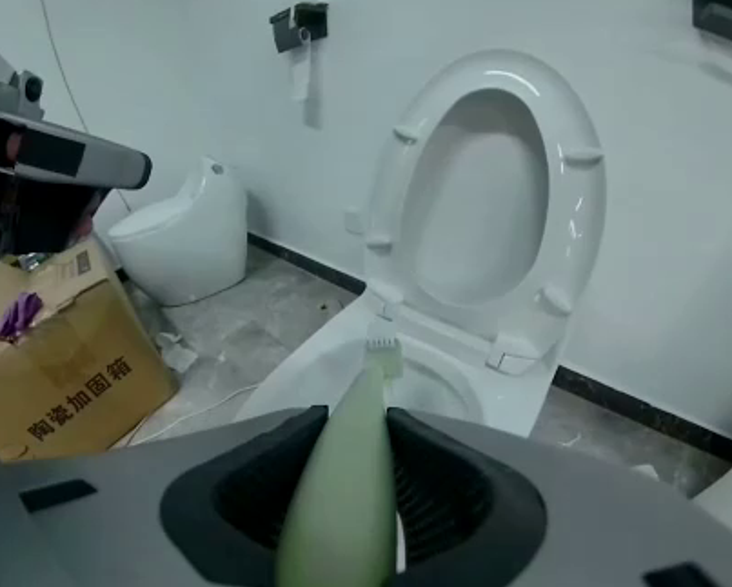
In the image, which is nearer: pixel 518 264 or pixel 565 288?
pixel 565 288

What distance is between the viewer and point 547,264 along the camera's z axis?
31.7 centimetres

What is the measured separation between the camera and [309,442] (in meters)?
0.096

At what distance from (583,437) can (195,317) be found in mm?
1540

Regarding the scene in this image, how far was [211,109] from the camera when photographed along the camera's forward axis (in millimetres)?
1247

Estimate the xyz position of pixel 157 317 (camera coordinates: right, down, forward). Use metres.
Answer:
(-1.004, 0.126, 1.136)

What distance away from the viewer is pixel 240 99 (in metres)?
1.070

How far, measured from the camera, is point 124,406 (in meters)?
0.641

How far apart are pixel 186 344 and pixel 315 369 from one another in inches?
33.96

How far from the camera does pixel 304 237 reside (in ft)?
4.259

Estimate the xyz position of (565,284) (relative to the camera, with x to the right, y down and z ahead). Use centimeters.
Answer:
(26.0, -0.9, 31.3)

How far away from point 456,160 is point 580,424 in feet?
2.766

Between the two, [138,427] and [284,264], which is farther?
[284,264]

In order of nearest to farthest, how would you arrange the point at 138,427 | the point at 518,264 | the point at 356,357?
the point at 518,264, the point at 356,357, the point at 138,427

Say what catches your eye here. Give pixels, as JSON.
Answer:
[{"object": "bowl", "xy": [449, 389]}]

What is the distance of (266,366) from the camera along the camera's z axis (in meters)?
0.935

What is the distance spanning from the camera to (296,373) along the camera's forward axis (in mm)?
425

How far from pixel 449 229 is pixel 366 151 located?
55.8cm
